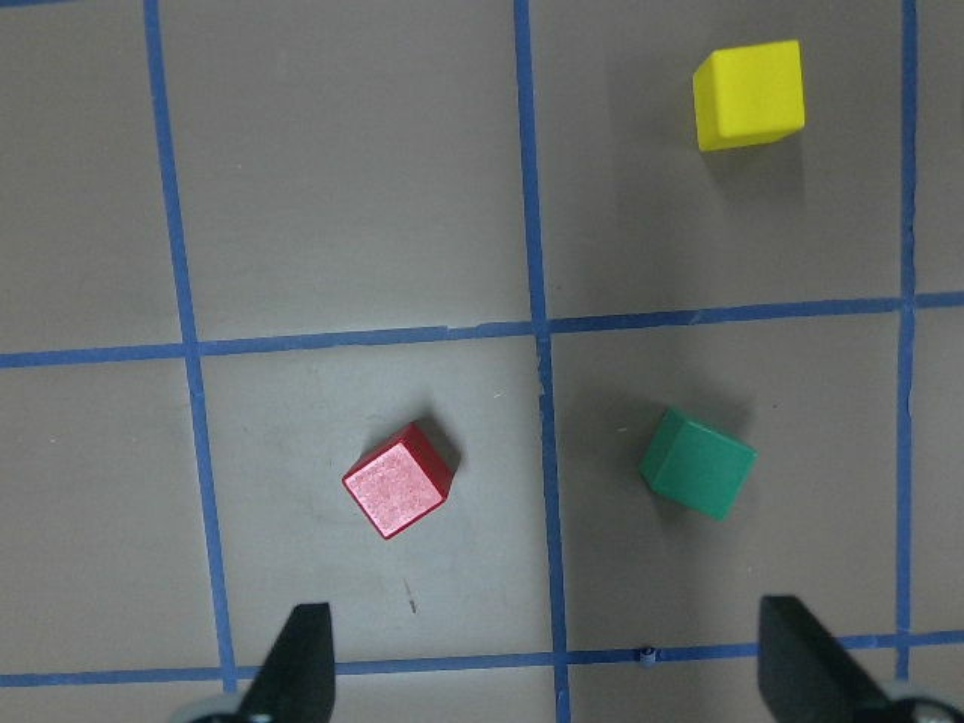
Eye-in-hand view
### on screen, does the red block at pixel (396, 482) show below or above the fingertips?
above

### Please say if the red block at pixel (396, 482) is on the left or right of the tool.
left

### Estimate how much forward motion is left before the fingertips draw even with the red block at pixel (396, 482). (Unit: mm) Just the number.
268

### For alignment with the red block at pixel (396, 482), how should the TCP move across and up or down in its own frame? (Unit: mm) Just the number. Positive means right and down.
[-70, 46]

